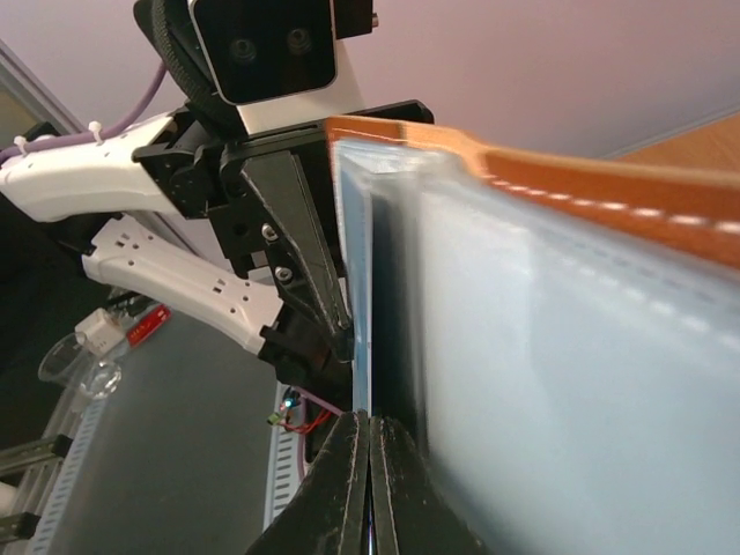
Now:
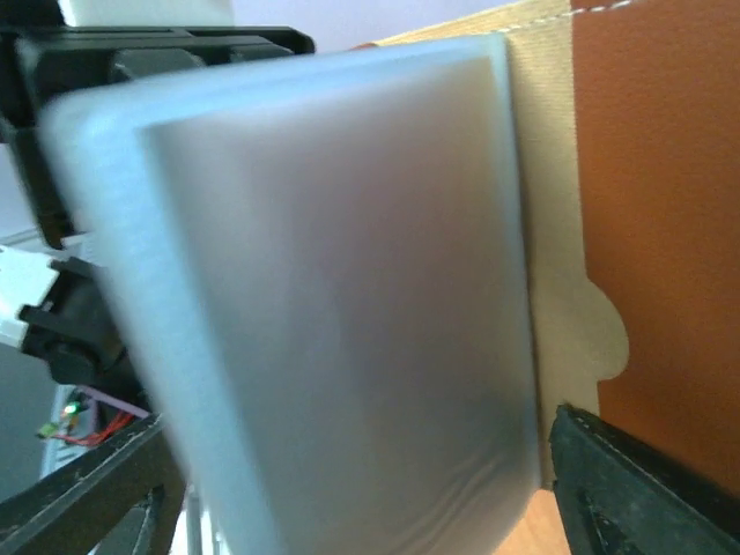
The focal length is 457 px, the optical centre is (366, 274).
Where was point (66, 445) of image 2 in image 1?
[286, 431]
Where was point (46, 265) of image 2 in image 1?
[277, 295]
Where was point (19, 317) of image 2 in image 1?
[260, 334]
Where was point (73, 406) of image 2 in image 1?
[289, 401]
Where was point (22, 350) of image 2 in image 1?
[259, 357]
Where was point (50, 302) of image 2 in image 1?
[276, 323]
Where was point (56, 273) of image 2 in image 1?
[282, 302]
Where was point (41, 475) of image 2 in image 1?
[269, 452]
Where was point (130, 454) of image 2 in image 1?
on the gripper
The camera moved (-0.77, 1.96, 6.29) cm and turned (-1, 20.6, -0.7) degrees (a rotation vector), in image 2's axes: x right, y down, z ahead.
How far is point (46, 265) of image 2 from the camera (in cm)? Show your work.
Same point in image 1: (277, 295)
Lens distortion: small
With the camera's turn undone = (277, 295) rotated by (1, -20.6, 0.7) degrees = (85, 287)
Parallax in x = 85 - 46 = 39 px
Pixels from centre = 85 - 366 = -281 px
Depth = (focal length * move right - pixels from centre * move ahead) / parallax = (457 * (-0.77) - (-281) * 6.29) / 39 = (-351.89 - (-1767.49)) / 39 = 1415.6 / 39 = 36.3 cm
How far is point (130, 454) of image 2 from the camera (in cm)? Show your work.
Same point in image 1: it moves with the camera, so can't triangulate
Estimated depth ~ 7.8 cm
